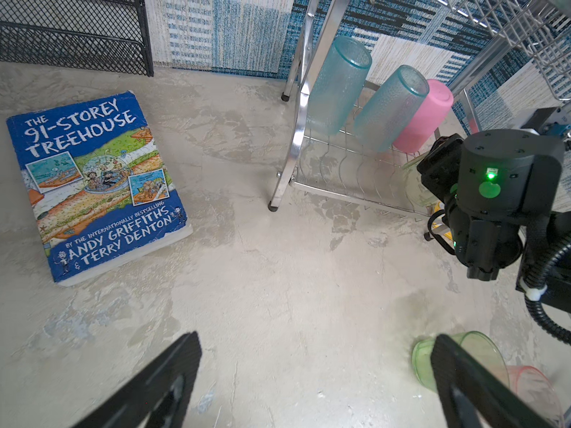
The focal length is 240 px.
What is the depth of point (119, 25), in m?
0.322
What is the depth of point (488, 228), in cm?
22.4
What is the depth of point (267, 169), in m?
0.402
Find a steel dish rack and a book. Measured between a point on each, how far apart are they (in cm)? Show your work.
Steel dish rack: pixel (561, 30), depth ≈ 54.1 cm
Book: pixel (109, 211), depth ≈ 27.1 cm
Gap in the image plane ≈ 86.8 cm
Depth gap = 54.1 - 27.1 = 27.0 cm
Total distance = sqrt(gap in the image plane^2 + depth gap^2) = sqrt(86.8^2 + 27.0^2) = 90.9 cm
